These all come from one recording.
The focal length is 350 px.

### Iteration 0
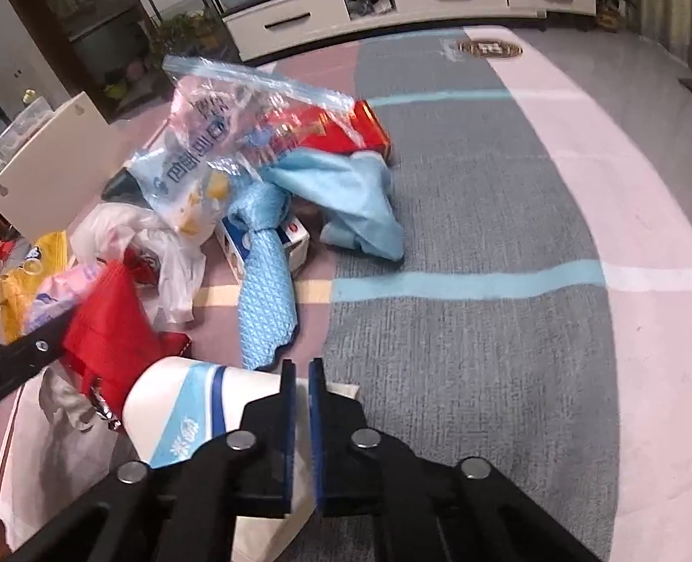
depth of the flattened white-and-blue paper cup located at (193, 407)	0.117 meters
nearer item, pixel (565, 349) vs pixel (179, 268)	pixel (565, 349)

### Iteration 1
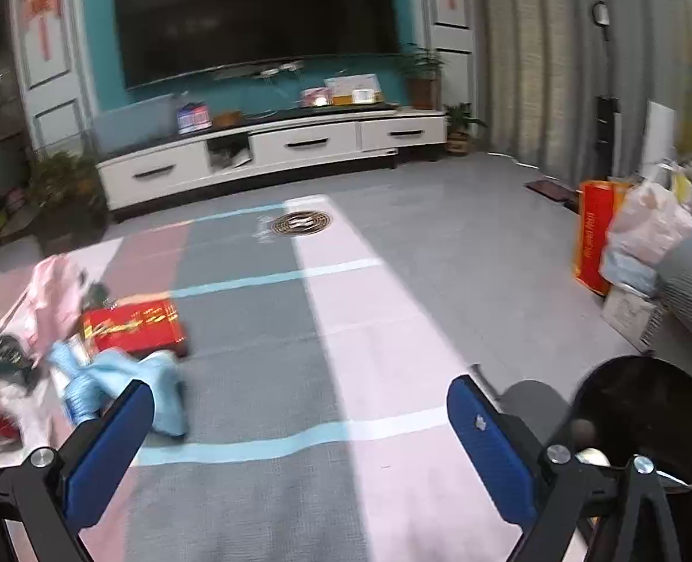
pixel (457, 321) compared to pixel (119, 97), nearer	pixel (457, 321)

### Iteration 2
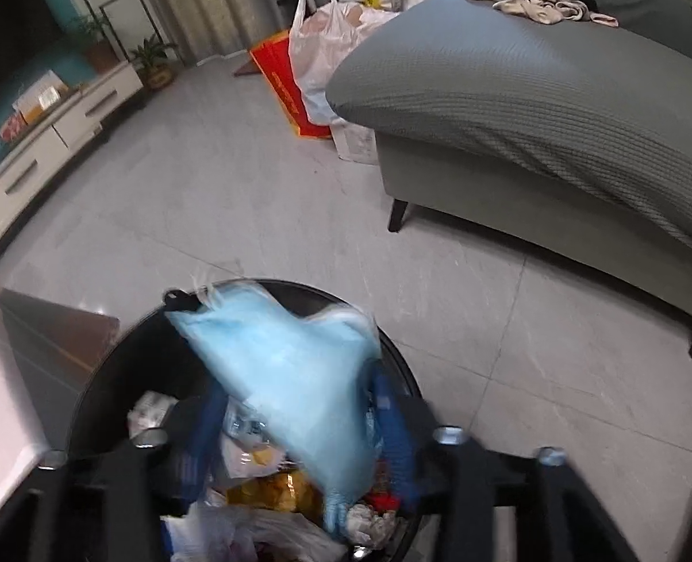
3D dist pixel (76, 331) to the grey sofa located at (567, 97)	0.892 meters
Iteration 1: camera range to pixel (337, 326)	0.319 meters
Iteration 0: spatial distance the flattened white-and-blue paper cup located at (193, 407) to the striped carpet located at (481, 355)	0.126 meters
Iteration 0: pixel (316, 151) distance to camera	0.173 meters
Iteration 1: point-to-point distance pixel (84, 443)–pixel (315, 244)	0.397 meters
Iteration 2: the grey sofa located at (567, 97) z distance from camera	0.323 meters
